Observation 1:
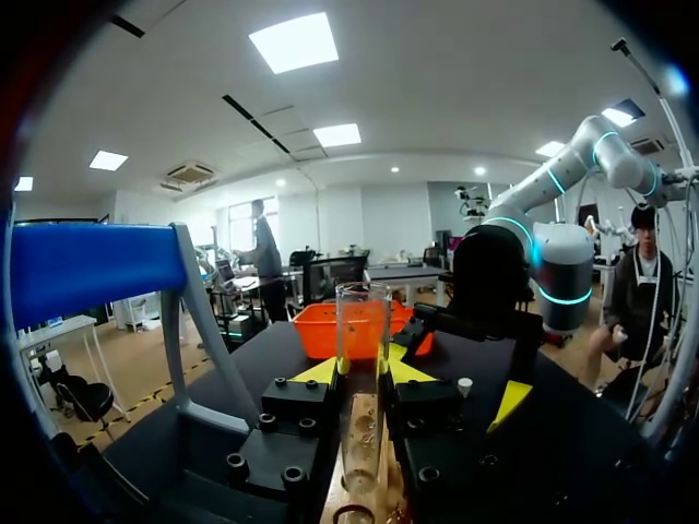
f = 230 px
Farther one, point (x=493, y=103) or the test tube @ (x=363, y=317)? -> Point (x=493, y=103) is farther.
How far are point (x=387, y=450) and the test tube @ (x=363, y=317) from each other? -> roughly 0.21 meters
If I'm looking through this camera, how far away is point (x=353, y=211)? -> Roughly 5.04 meters from the viewpoint.
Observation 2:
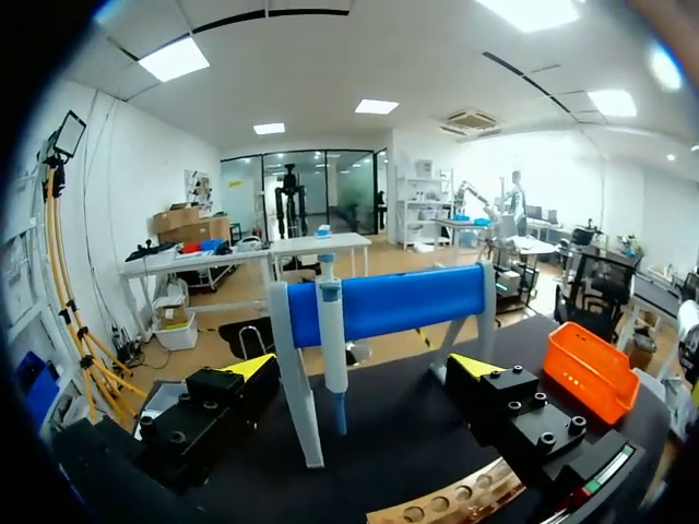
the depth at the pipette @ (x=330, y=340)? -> Approximately 0.22 meters.
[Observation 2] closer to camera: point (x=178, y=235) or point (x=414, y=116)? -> I'd say point (x=178, y=235).
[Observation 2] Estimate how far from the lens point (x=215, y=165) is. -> Its depth is about 4.27 meters.
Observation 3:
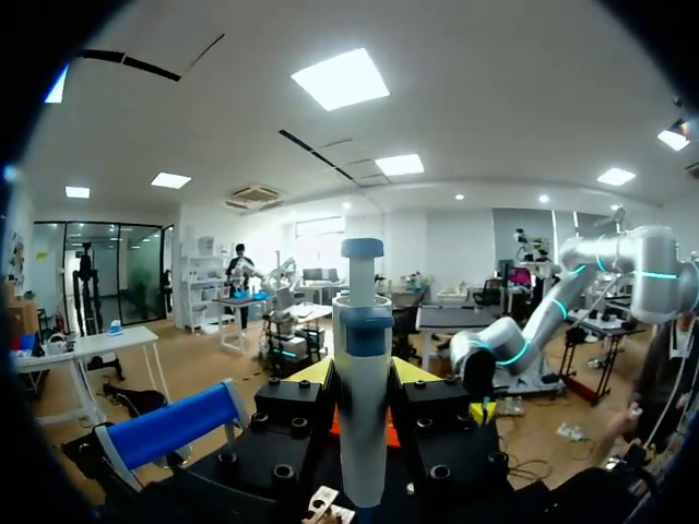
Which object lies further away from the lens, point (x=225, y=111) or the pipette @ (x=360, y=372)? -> I think point (x=225, y=111).
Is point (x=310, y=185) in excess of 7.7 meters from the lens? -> No
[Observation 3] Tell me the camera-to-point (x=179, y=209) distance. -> The depth is 3.53 meters.
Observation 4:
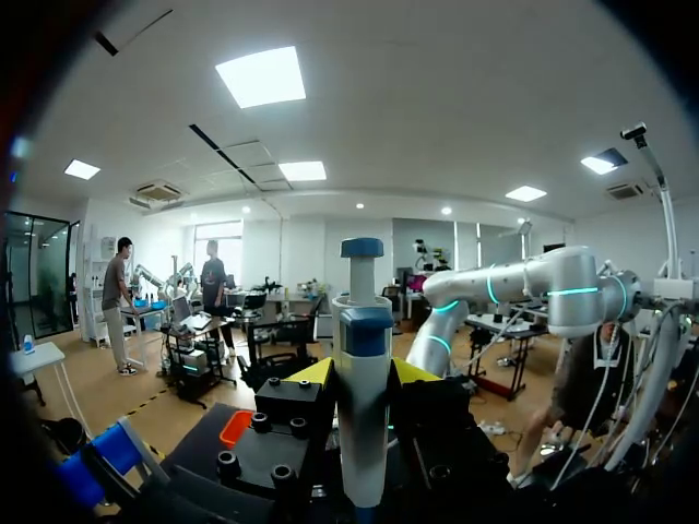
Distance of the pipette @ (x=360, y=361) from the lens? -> 0.09 meters from the camera.
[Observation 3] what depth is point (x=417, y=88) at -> Point (x=417, y=88) sits about 1.41 meters away.
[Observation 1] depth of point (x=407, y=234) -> Approximately 5.04 meters.
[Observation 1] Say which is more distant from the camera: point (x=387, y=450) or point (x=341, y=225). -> Farther: point (x=341, y=225)
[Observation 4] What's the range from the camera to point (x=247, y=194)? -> The camera is 3.52 meters from point (x=247, y=194).
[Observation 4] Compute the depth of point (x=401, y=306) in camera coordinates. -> 4.97 meters from the camera.
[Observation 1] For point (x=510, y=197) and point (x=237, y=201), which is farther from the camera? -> Point (x=237, y=201) is further away.
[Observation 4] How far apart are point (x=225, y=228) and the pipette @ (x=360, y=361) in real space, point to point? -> Estimated: 6.12 meters.
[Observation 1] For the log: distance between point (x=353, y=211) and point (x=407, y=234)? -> Best guess: 1.32 meters.
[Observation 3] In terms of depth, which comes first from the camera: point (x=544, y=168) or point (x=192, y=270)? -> That's point (x=544, y=168).
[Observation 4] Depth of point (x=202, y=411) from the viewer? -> Looks like 1.44 meters.
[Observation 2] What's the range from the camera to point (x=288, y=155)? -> Maybe 4.99 meters.
